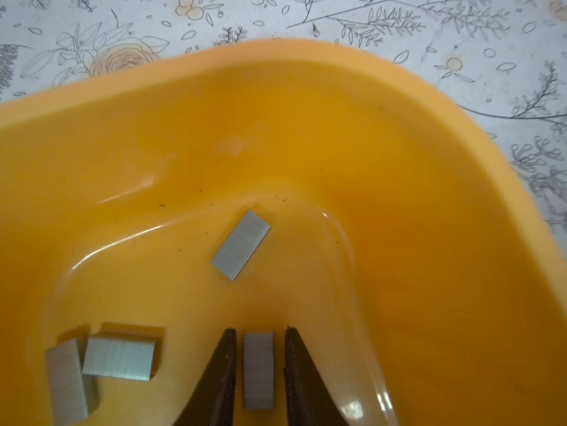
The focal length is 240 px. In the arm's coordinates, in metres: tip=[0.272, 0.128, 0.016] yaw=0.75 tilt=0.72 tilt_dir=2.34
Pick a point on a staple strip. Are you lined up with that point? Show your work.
Staple strip: at (258, 370)
Where the gripper would land if lowered straight down: (258, 342)
Gap right in the image: about 0.000 m
Gap up in the image: about -0.009 m
Image right, in the arm's axes = (cos(yaw), sin(yaw)) = (cos(0.75), sin(0.75)) = (0.732, 0.682)
Image up, in the arm's axes = (-sin(yaw), cos(yaw)) = (-0.682, 0.732)
Move = gap right * image right + gap up * image up = 0.000 * (0.732, 0.682) + (-0.009) * (-0.682, 0.732) = (0.006, -0.007) m
Target = tip + move = (0.272, 0.128) + (0.006, -0.007) = (0.278, 0.121) m
Distance to move = sqrt(0.006^2 + (-0.007)^2) = 0.009 m
Lined up (within 0.02 m)? 0.009 < 0.02, so yes
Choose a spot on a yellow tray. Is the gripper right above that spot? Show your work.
Yellow tray: at (404, 110)
Where the gripper would land if lowered straight down: (258, 342)
Gap right in the image: about 0.034 m
Gap up in the image: about 0.059 m
Image right, in the arm's axes = (cos(yaw), sin(yaw)) = (cos(0.75), sin(0.75)) = (0.732, 0.682)
Image up, in the arm's axes = (-sin(yaw), cos(yaw)) = (-0.682, 0.732)
Move = gap right * image right + gap up * image up = 0.034 * (0.732, 0.682) + 0.059 * (-0.682, 0.732) = (-0.015, 0.066) m
Target = tip + move = (0.272, 0.128) + (-0.015, 0.066) = (0.257, 0.194) m
Distance to move = sqrt((-0.015)^2 + 0.066^2) = 0.068 m
Lined up (within 0.02 m)? 0.068 >= 0.02, so no
